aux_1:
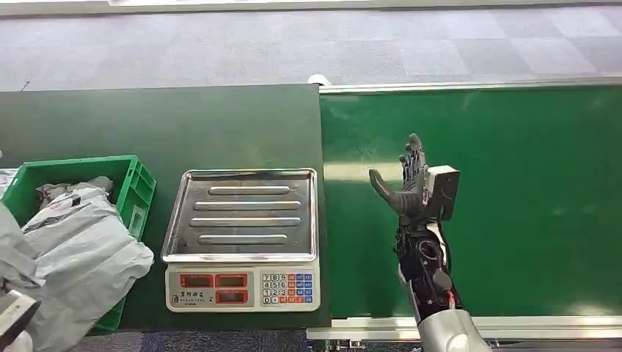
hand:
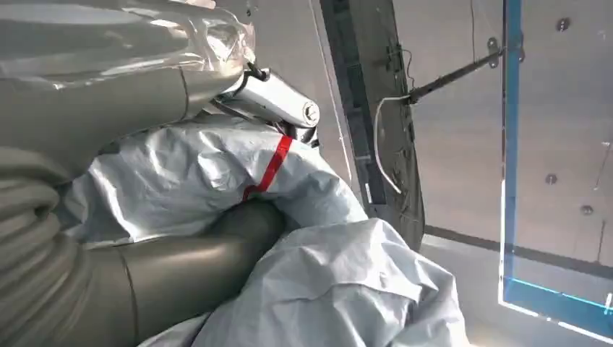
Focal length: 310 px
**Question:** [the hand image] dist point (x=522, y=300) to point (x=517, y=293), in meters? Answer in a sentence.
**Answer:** The estimated distance from point (x=517, y=293) to point (x=522, y=300) is 0.03 m.

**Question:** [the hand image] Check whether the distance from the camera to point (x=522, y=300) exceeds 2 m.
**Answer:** no

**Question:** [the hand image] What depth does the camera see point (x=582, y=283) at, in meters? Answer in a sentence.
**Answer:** Relative to the camera, point (x=582, y=283) sits at a depth of 1.42 m.

